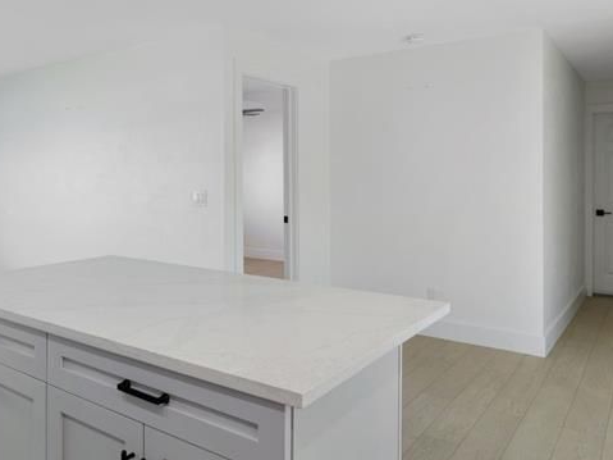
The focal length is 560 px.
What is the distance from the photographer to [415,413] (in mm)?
3346

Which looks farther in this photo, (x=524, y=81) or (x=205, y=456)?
(x=524, y=81)

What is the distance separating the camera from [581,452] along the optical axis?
3010 millimetres

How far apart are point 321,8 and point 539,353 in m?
2.92

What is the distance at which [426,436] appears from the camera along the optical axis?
3074 mm

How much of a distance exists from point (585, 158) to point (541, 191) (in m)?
2.70

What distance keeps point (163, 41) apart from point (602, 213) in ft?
16.8

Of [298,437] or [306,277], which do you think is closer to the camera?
[298,437]

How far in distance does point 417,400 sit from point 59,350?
2.44m

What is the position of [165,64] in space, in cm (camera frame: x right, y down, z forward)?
(-112, -130, 418)

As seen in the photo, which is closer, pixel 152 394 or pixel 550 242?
pixel 152 394

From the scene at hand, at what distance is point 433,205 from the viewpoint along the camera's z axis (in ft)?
15.7

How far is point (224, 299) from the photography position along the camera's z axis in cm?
194

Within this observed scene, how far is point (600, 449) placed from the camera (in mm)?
3063

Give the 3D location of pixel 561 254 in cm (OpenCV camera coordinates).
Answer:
(209, 17, 511)

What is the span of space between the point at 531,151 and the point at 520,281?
96 centimetres

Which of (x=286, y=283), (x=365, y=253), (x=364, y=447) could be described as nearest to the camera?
(x=364, y=447)

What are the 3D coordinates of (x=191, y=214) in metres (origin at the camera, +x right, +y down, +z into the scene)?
(-0.90, -0.13, 4.20)

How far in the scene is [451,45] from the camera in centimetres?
456

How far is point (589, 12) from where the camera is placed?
3.82 metres

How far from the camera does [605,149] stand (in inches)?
259

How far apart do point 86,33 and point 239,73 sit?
1212 millimetres

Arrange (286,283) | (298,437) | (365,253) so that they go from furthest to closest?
1. (365,253)
2. (286,283)
3. (298,437)
